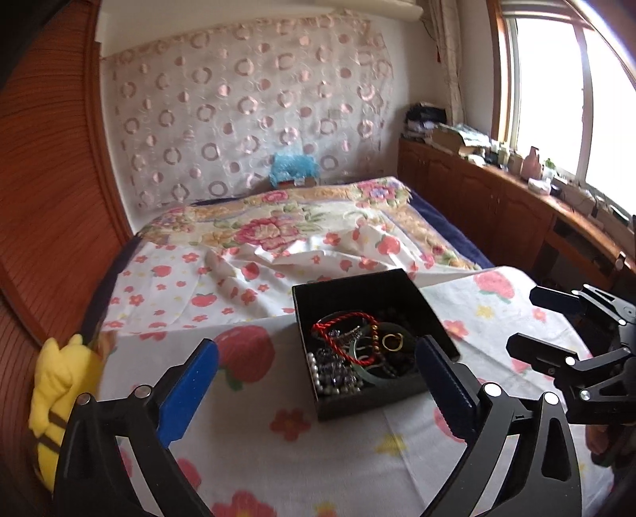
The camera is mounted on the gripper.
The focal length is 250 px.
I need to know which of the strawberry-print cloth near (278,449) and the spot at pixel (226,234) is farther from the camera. The spot at pixel (226,234), it's more distant.
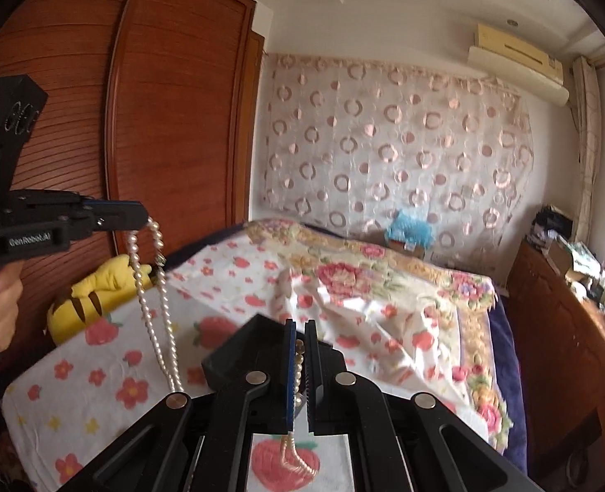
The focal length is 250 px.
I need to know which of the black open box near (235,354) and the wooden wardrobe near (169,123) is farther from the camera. The wooden wardrobe, it's more distant.
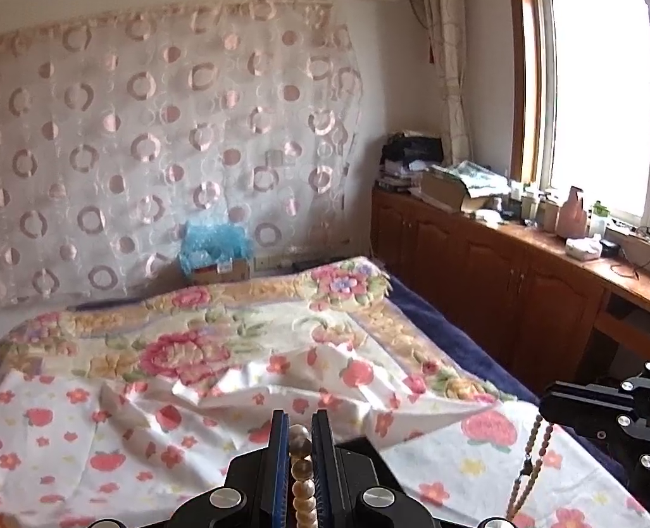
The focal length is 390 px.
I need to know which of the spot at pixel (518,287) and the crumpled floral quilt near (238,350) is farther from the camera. The spot at pixel (518,287), it's more distant.
